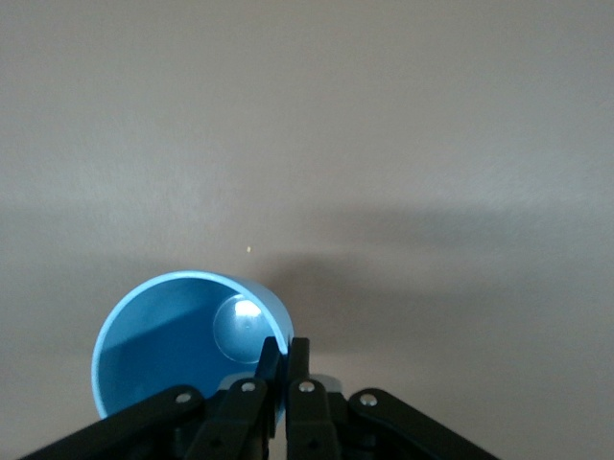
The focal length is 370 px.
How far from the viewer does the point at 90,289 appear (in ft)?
0.933

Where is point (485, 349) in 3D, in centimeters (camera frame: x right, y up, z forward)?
(14.4, -9.4, 30.2)

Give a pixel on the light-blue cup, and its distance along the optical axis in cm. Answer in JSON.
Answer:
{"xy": [187, 339], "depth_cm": 19.9}

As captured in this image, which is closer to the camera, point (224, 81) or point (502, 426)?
point (224, 81)

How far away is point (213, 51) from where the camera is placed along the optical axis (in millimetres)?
278

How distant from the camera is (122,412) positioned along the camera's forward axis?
104 mm

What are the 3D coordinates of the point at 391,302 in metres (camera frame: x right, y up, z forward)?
(0.065, -0.054, 0.296)

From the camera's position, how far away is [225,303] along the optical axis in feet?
0.762

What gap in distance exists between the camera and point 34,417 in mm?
288

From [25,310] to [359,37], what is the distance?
331 mm

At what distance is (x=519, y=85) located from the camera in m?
0.291

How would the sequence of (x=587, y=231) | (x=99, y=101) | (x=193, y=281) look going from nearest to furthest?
(x=193, y=281) → (x=99, y=101) → (x=587, y=231)

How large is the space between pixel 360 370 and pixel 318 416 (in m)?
0.211

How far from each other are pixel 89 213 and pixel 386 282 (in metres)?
0.235

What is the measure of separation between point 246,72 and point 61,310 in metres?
0.232

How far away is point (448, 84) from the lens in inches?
11.35

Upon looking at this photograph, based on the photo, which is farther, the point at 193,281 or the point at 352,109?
the point at 352,109

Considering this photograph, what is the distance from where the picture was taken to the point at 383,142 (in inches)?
11.35
